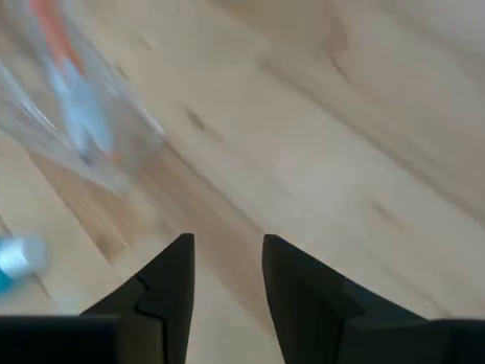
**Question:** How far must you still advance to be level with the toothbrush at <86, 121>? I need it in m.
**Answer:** 0.152 meters

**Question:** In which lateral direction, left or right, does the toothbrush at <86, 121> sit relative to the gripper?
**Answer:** Left

